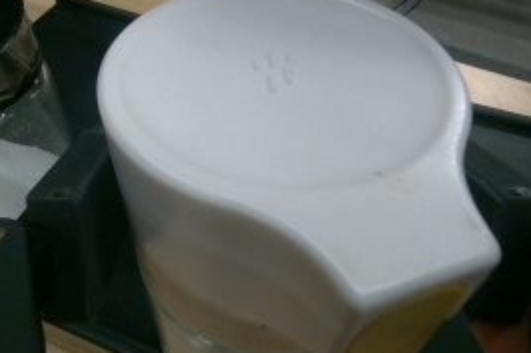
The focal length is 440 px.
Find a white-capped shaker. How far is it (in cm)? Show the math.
Location: (284, 98)
Edges: (128, 207), (466, 141)
Size in the image = √((466 − 128)² + (207 − 141)²) = 344 px
Physical size ≈ 4.5 cm
Distance from the camera = focal length × physical size / size in the image = 440 × 4.5 / 344 = 5.8 cm
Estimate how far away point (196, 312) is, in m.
0.068
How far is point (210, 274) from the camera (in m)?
0.057
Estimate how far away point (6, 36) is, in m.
0.124
